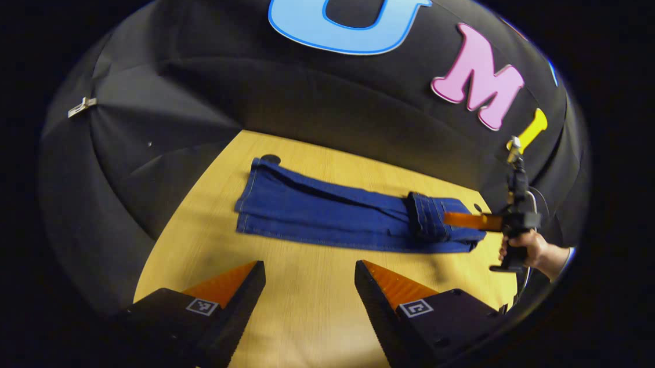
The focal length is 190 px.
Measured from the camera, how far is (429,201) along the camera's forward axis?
463 millimetres

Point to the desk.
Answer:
[312, 310]

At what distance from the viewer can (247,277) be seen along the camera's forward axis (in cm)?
11.0

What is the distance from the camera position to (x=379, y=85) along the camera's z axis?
36.6 centimetres

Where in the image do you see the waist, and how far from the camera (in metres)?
(434, 223), 0.409 metres

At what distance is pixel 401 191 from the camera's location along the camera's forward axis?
0.556m

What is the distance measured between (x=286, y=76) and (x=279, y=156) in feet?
0.816

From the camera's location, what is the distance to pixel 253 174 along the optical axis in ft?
1.324

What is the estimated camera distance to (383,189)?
53.6 cm

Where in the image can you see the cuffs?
[249,201]

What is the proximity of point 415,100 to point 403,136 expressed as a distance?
0.478 feet

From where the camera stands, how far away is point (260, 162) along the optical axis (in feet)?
1.237

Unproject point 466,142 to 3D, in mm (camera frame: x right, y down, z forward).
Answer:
(477, -155, 493)

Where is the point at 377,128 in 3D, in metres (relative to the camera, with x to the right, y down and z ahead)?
(0.144, -0.178, 0.499)

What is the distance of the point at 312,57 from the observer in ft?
0.991

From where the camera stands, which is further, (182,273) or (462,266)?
(462,266)

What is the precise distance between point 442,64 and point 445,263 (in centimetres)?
54.8

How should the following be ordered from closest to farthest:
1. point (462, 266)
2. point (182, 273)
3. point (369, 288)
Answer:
1. point (369, 288)
2. point (182, 273)
3. point (462, 266)

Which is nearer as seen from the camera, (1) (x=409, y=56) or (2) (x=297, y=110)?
(1) (x=409, y=56)

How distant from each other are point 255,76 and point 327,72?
16.5 centimetres

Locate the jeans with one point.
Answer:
[342, 221]
